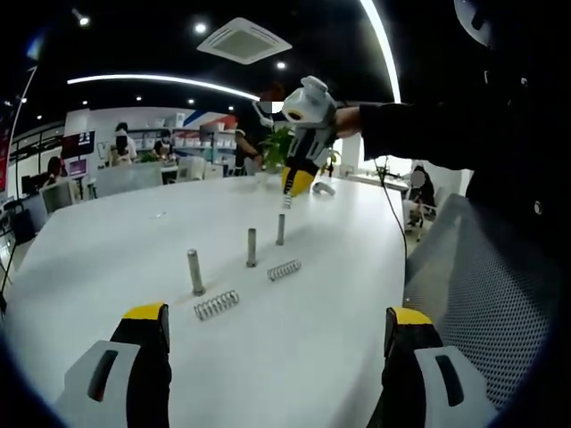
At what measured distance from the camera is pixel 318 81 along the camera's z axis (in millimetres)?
224

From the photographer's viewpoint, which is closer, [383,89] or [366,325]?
[366,325]

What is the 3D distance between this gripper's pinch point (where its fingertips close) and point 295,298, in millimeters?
111

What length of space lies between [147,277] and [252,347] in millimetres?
180

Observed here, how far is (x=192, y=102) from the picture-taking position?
3563 mm

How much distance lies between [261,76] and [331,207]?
3.911m

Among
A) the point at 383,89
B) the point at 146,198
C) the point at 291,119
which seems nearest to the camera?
the point at 291,119

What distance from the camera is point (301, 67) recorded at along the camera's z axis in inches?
107.90

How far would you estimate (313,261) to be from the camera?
309 mm

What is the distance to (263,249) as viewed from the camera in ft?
1.106

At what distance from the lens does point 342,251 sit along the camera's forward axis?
35.3 cm

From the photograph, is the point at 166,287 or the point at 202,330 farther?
the point at 166,287

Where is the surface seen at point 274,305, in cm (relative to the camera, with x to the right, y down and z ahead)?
(-1.0, 9.7, 20.5)

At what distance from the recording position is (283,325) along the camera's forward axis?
17.6 cm

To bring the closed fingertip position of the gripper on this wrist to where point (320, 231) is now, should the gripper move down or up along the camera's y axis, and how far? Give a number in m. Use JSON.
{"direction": "up", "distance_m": 0.036}

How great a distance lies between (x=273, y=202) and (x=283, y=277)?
450mm

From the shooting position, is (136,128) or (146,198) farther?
(136,128)

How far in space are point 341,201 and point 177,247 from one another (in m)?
0.701

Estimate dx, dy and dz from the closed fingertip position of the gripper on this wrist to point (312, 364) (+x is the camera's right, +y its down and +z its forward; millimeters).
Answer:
(23, 67, 15)

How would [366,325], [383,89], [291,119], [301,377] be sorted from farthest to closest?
[383,89]
[291,119]
[366,325]
[301,377]

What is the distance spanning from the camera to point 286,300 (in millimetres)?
214

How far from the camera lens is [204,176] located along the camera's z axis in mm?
3033

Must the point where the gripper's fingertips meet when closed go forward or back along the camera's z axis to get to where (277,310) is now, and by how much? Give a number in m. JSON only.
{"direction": "forward", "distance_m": 0.081}

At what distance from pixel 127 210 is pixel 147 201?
14.1 cm

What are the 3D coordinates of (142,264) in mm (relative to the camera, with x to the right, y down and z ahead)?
(-227, 69, 238)

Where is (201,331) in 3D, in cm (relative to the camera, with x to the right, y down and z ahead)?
(-8.1, 10.9, 15.3)

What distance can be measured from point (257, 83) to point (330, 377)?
4.612m
